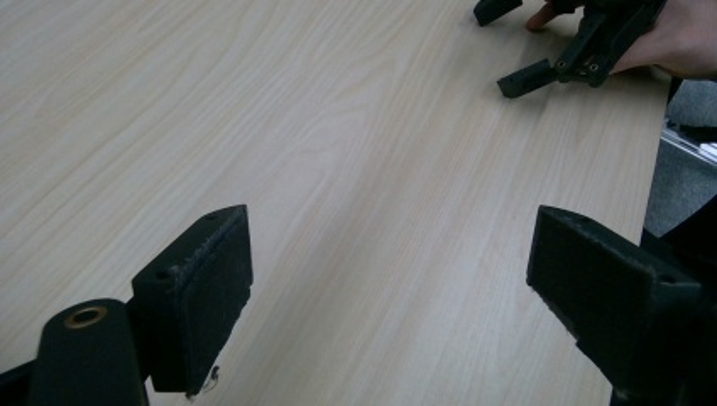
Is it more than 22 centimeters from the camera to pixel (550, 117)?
yes

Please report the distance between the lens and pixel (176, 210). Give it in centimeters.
Its depth is about 23.9 centimeters.

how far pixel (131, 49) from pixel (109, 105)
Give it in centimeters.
5.5 centimeters

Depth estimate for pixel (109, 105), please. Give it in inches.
Maybe 10.4 inches.

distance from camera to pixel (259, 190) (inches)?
10.0 inches from the camera.

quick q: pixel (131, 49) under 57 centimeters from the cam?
yes

